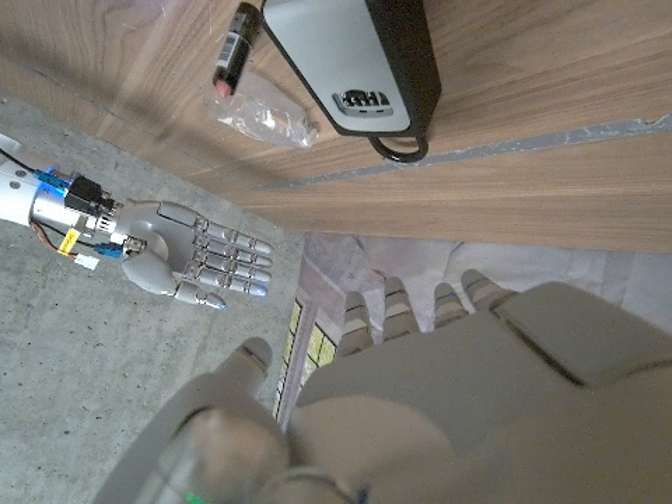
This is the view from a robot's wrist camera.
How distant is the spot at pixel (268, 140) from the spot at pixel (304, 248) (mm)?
Approximately 637mm
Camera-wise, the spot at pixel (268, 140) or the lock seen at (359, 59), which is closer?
The lock seen at (359, 59)
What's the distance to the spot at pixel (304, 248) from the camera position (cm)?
Approximately 96cm
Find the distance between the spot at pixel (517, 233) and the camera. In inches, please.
Approximately 18in
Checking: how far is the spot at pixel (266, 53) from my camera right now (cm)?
Approximately 28cm
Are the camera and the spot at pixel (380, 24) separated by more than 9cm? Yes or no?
Yes
